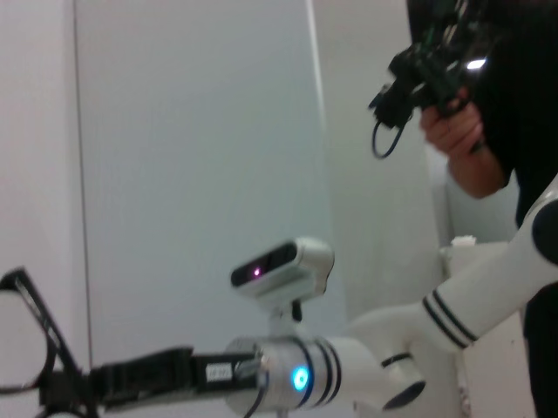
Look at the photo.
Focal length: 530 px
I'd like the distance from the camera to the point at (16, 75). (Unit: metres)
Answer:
0.720 m.
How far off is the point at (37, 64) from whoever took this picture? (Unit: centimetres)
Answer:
77.4 cm.
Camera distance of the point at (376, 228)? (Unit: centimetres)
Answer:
184.4 cm.
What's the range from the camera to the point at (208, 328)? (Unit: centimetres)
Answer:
79.3 cm.
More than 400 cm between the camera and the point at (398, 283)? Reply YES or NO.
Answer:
NO.
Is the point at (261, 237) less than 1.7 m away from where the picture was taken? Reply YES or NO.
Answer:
YES.
